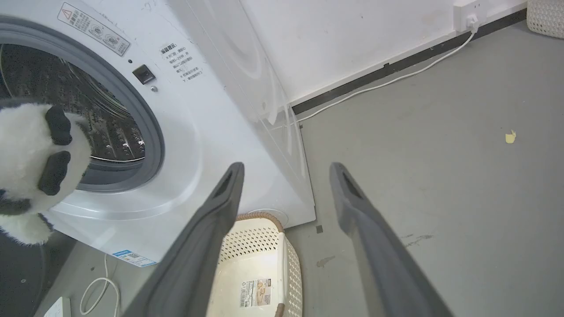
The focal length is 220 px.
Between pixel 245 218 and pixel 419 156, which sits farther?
pixel 419 156

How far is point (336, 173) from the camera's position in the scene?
0.102m

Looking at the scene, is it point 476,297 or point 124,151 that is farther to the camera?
point 124,151

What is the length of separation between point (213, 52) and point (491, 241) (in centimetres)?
58.1

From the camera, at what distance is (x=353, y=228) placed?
82 millimetres

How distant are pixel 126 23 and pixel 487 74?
3.009 feet

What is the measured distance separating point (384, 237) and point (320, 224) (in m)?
0.518

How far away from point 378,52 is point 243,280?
85.9 cm

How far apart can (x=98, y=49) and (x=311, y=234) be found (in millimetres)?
544

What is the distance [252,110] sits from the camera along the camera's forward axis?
372 mm

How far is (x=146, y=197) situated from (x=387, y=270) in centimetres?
53.2

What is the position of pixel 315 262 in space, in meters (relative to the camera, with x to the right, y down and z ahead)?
(0.082, 0.249, 0.500)

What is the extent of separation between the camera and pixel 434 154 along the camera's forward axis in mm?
552

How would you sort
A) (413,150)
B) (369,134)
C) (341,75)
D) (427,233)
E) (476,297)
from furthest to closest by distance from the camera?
(341,75), (369,134), (413,150), (427,233), (476,297)

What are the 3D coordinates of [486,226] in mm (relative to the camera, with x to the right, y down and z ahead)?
(401, 138, 402)

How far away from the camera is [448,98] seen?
2.121 feet

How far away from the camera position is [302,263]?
1.673ft

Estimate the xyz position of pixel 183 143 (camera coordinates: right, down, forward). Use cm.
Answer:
(-17.1, -2.1, 38.2)

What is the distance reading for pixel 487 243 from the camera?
15.08 inches

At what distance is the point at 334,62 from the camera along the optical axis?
79.8cm

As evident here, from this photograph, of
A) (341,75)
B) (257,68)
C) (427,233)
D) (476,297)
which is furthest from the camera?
(341,75)

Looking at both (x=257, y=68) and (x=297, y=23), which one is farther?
(x=297, y=23)

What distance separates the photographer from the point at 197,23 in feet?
0.909
